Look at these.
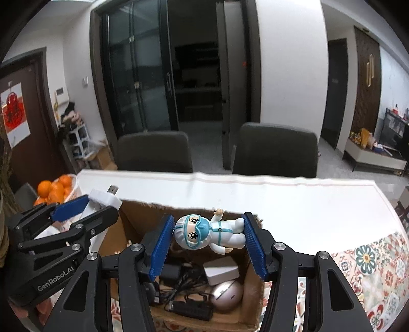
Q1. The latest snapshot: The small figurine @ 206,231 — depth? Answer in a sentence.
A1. The distance from the camera to the small figurine @ 206,231 is 99 mm.

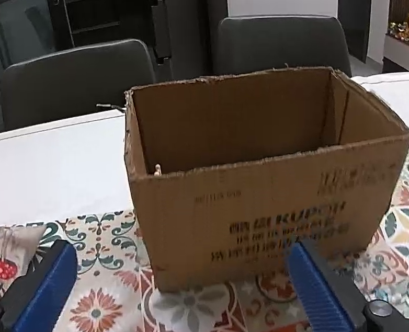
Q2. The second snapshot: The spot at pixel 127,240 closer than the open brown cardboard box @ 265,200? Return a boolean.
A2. False

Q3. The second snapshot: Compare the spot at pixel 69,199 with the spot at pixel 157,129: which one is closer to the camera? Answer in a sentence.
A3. Between the spot at pixel 69,199 and the spot at pixel 157,129, the one more in the foreground is the spot at pixel 157,129.

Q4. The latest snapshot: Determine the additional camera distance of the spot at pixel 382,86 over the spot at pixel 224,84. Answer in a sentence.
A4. The camera's distance to the spot at pixel 382,86 is greater than its distance to the spot at pixel 224,84 by 318 mm.

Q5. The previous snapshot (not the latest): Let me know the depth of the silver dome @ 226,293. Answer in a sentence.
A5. The camera is separated from the silver dome @ 226,293 by 197 mm.

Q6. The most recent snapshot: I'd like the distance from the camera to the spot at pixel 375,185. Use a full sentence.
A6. The distance between the camera and the spot at pixel 375,185 comes out to 247 mm.

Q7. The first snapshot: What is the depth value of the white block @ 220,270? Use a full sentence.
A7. The distance between the camera and the white block @ 220,270 comes out to 224 mm.

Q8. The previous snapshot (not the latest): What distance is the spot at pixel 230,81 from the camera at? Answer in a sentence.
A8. From the lens, the spot at pixel 230,81 is about 1206 mm away.

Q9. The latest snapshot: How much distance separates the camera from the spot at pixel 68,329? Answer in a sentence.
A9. The camera is separated from the spot at pixel 68,329 by 260 mm.

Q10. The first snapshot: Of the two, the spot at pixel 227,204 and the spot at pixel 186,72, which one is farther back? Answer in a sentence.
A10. Comparing how far the spot at pixel 227,204 and the spot at pixel 186,72 are from the camera, the farther is the spot at pixel 186,72.

